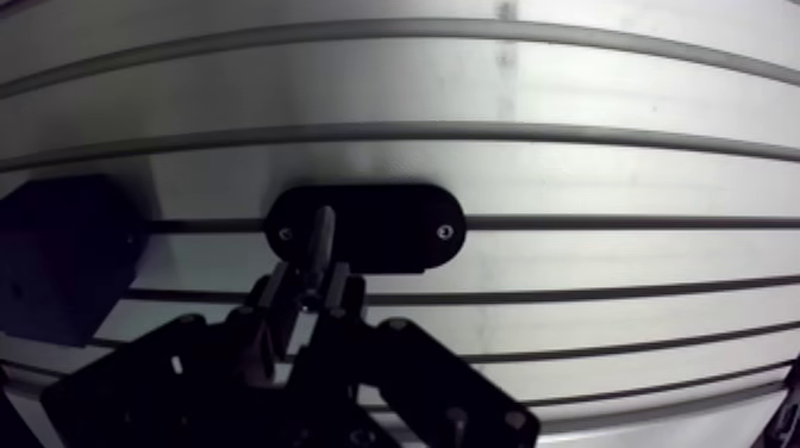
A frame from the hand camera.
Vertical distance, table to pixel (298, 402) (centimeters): 15.2
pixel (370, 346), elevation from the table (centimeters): 11.7
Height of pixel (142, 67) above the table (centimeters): 0.0
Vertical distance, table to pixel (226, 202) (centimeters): 0.0
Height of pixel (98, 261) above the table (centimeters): 3.3
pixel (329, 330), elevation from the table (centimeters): 11.6
